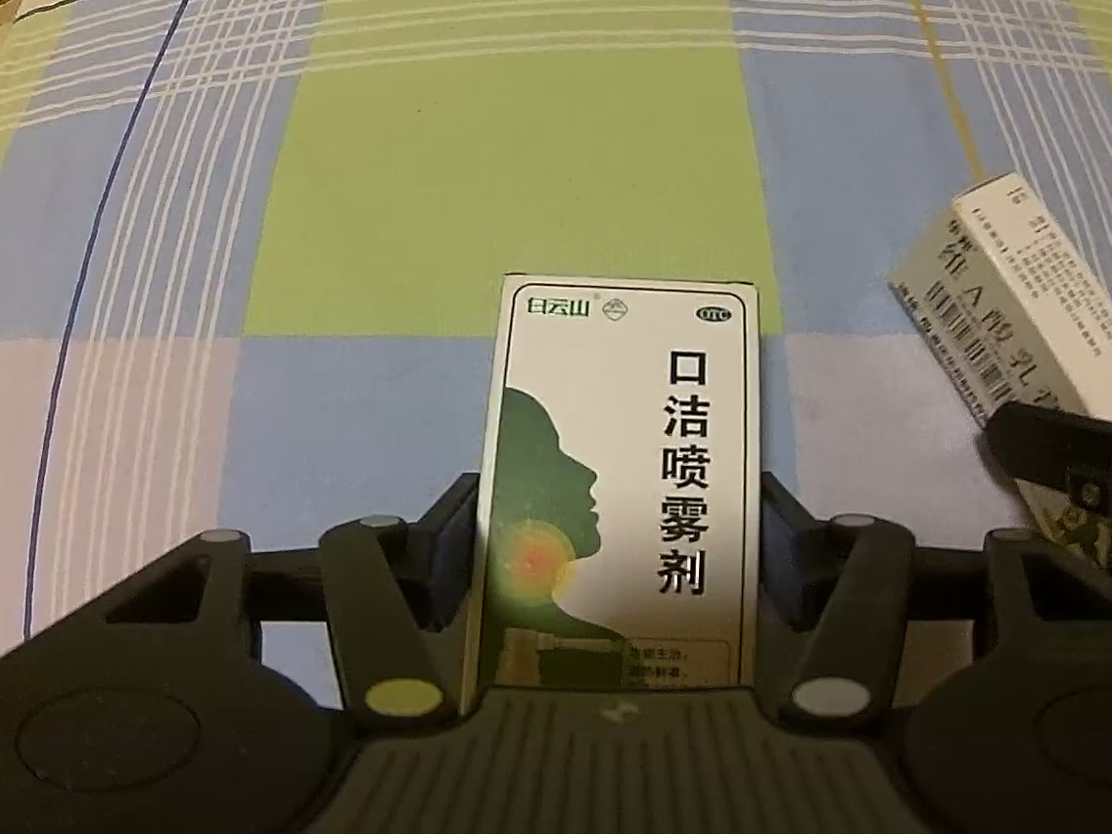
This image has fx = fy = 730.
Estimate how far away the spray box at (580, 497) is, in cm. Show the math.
Real span ≈ 5.4 cm
Endpoints: (479, 493), (761, 505)
Span in the image = √((761 − 479)² + (505 − 493)²) = 282 px
Depth = focal length × real span / span in the image = 730 × 5.4 / 282 = 14.0 cm
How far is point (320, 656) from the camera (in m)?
0.15
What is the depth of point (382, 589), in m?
0.08
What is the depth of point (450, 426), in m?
0.18
